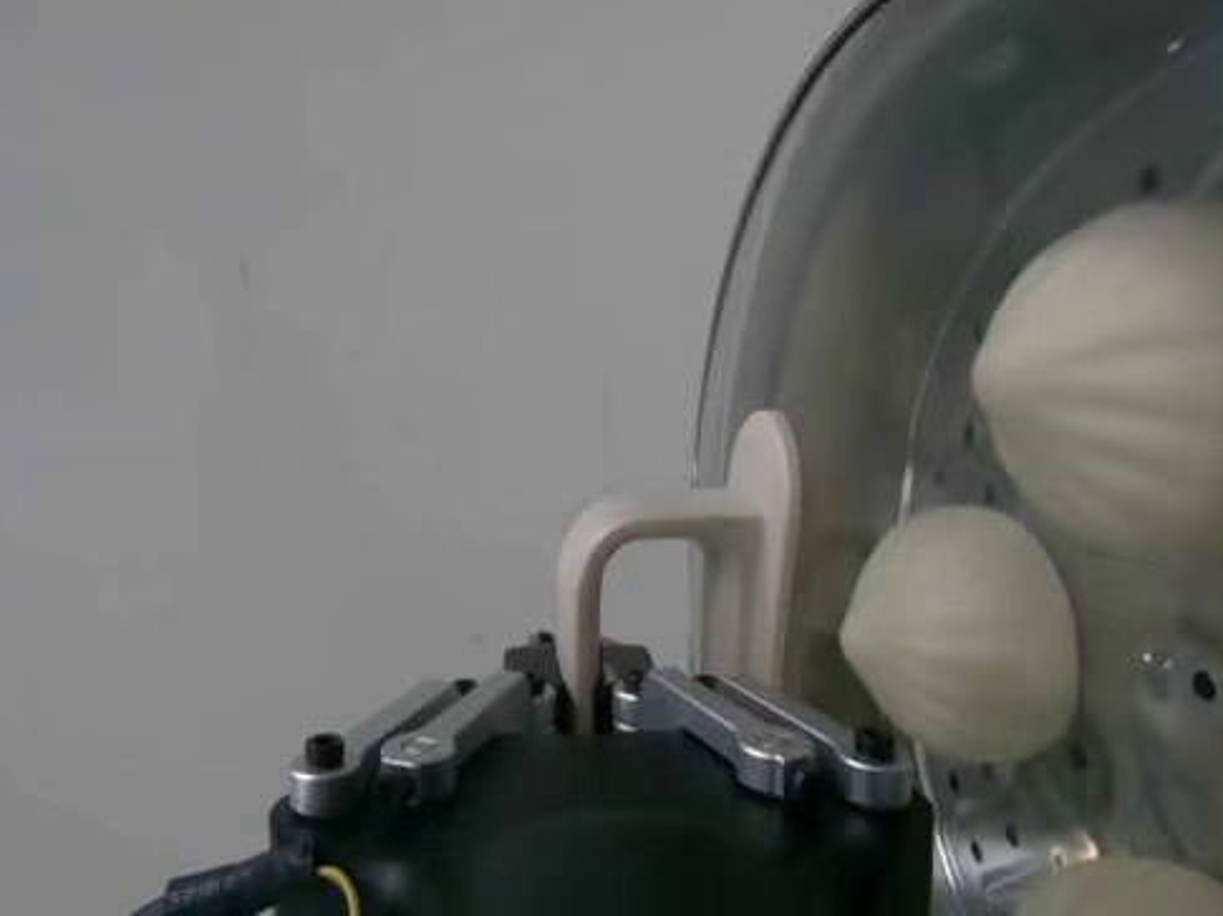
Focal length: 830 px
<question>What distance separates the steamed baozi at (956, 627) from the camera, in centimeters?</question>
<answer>That's 23.3 centimeters.</answer>
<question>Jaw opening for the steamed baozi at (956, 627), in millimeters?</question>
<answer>63 millimeters wide.</answer>
